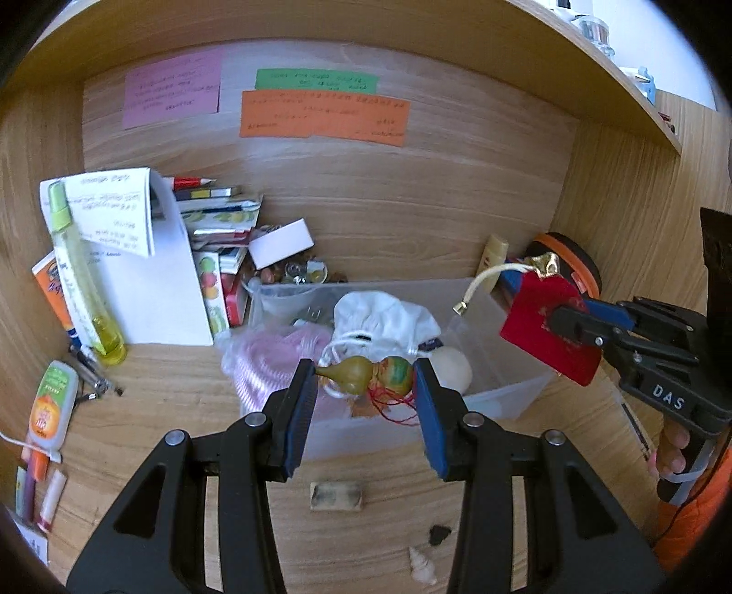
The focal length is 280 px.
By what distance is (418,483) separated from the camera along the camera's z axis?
199 millimetres

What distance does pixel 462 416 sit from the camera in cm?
8.0

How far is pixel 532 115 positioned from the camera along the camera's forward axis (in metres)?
0.32

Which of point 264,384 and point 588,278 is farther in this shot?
point 588,278

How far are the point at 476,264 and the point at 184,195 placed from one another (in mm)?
459

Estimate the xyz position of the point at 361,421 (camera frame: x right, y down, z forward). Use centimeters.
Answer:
(-0.3, 8.1, 16.9)

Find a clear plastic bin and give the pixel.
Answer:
(498,402)

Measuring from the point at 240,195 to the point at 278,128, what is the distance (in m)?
0.10

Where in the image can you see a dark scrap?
(438,533)

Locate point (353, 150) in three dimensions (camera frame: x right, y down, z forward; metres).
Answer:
(-0.016, -0.185, 0.324)

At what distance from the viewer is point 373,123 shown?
30.7 centimetres

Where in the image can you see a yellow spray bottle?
(84, 273)

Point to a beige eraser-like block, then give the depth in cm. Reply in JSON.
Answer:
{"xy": [336, 495], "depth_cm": 17.5}

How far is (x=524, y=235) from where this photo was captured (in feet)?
1.48

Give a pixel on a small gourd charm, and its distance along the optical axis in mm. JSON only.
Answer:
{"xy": [370, 375], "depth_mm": 117}

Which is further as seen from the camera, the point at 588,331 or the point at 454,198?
the point at 454,198

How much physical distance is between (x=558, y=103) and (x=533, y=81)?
0.313 feet

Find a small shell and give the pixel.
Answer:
[422,568]

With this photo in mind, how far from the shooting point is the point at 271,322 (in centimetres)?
31.4

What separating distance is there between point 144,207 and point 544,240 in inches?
20.64

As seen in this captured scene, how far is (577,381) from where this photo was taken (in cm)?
14.6

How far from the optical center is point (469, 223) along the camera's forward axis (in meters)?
0.42

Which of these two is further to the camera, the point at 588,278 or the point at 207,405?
the point at 588,278
